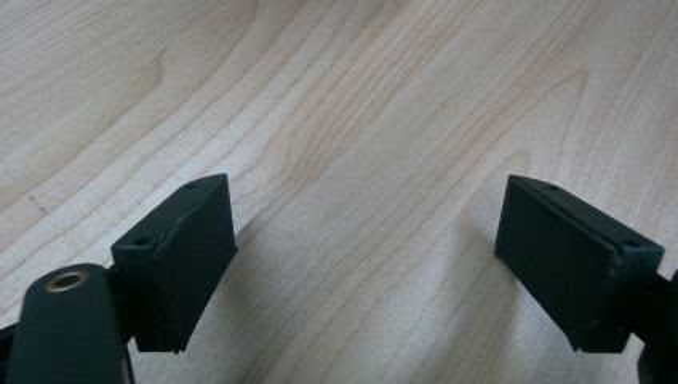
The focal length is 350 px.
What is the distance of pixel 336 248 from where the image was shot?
0.10 meters

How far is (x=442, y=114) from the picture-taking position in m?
0.12

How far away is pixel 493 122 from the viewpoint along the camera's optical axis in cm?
12.2

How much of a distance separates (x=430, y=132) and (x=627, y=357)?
8.0 cm

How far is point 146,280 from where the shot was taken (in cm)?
6.1

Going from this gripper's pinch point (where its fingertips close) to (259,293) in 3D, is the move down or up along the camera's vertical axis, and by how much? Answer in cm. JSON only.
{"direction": "down", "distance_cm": 2.1}

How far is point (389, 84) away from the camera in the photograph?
0.426ft

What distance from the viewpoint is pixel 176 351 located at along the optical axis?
0.215ft

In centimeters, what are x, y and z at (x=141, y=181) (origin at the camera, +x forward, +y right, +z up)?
(11.1, -6.4, 0.3)

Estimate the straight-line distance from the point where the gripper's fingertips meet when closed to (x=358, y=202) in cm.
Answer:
0.7

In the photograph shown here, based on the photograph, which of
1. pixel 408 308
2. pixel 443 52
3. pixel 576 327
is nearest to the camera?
pixel 576 327

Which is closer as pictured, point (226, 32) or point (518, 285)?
point (518, 285)

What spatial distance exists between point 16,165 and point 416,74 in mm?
142

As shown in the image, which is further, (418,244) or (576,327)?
(418,244)

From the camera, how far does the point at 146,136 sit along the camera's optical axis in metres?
0.12

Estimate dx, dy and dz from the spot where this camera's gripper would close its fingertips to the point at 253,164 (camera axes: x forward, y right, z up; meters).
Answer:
(0.001, -0.038, 0.017)

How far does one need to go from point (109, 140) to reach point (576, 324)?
142 millimetres

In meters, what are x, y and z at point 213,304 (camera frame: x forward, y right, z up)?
(0.095, -0.034, -0.031)

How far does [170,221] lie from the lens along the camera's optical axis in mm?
67

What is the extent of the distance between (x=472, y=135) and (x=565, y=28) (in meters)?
0.07

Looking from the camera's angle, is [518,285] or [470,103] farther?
[470,103]

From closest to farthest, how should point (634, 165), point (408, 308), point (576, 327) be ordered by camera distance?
point (576, 327) → point (408, 308) → point (634, 165)

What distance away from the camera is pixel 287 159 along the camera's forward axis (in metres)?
0.12

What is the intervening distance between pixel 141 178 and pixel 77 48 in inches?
2.80

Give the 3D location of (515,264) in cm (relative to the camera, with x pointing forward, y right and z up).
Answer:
(8.5, 4.3, -1.8)

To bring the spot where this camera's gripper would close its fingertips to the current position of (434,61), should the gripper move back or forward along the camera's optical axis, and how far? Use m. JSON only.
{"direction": "forward", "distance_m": 0.021}

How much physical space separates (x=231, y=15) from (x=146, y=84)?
0.05 m
